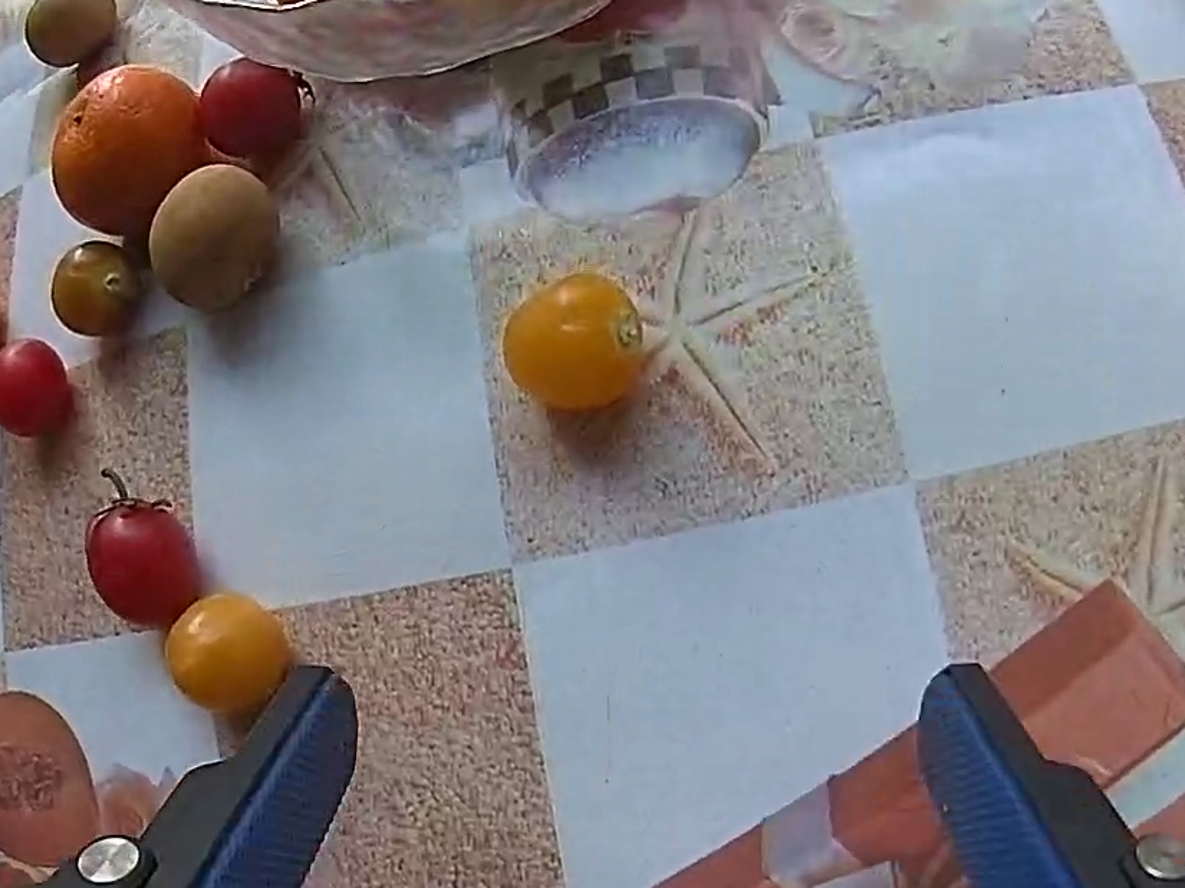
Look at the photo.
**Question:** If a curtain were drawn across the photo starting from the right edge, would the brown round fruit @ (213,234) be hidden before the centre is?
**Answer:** No.

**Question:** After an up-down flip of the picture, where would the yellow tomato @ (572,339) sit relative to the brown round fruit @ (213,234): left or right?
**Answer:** Right.

